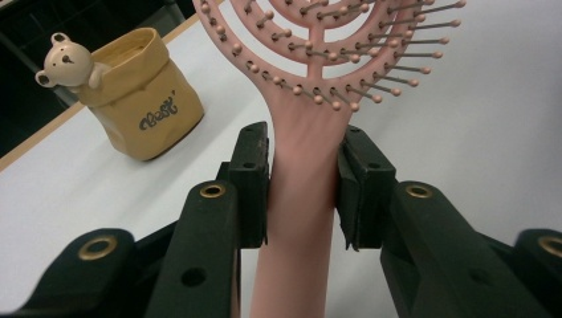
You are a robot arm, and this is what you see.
Measure the width of the tan pouch from the image. Measure in cm. Answer in JSON.
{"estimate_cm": 7.1}
Camera distance of the tan pouch, in cm? Answer in JSON.
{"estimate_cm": 21.5}
